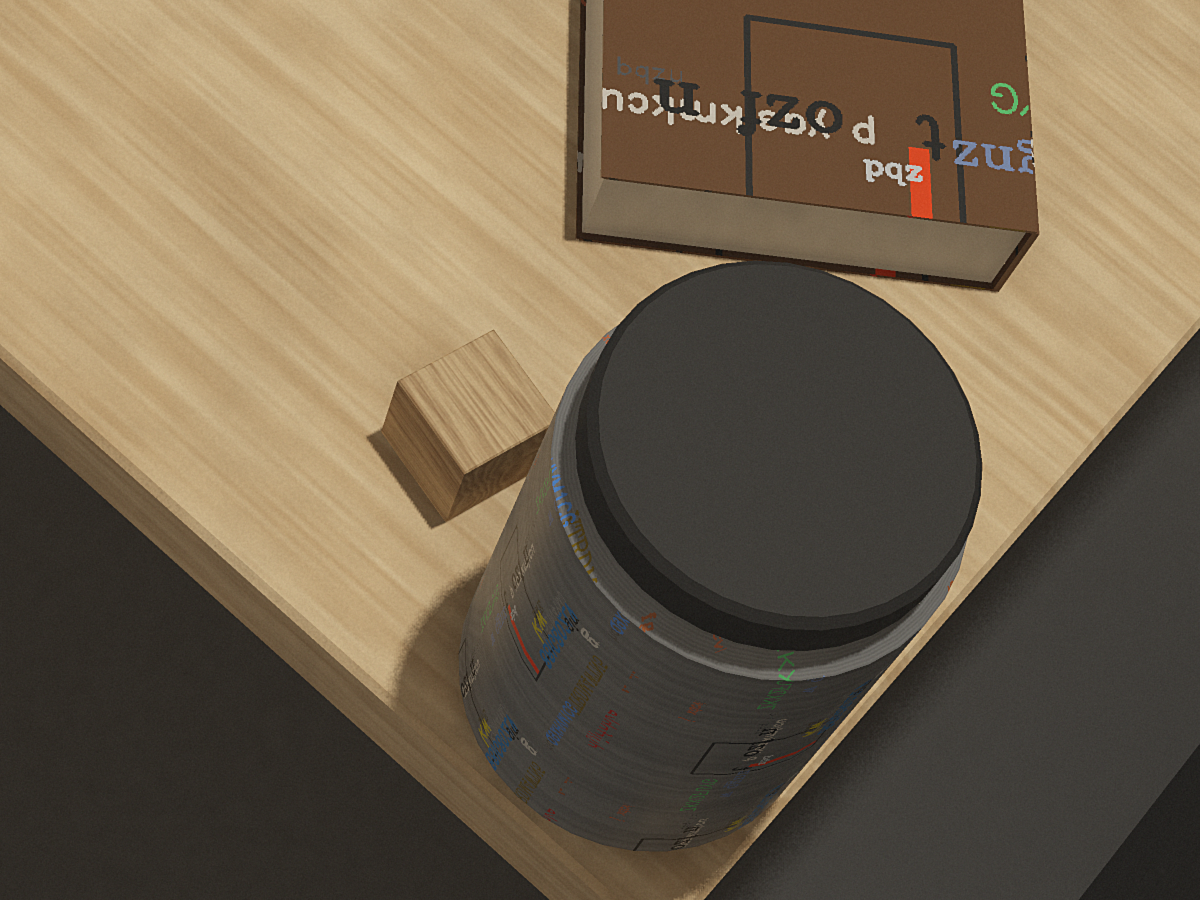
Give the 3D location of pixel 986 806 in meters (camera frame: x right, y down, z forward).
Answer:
(0.238, 0.220, 1.645)

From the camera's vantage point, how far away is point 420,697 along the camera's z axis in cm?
64.3

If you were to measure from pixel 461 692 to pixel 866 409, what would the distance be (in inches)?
5.79

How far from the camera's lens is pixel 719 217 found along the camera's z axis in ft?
2.30

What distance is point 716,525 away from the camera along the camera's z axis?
52.2 centimetres

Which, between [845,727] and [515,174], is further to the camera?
[515,174]

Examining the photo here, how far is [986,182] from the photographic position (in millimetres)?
706

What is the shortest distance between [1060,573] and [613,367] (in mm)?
1236

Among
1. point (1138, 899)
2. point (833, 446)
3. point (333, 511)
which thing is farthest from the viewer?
point (1138, 899)

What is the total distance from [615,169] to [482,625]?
0.14m

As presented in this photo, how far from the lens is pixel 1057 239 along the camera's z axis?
74.2cm

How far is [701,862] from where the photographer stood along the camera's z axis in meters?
0.64

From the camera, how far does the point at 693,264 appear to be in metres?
0.71

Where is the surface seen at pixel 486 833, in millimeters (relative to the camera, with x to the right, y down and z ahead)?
(-28, 94, 655)

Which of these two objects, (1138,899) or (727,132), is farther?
(1138,899)

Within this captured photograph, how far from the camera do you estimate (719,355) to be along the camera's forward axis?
53.9 centimetres

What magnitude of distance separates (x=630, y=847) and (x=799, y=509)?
0.14 metres
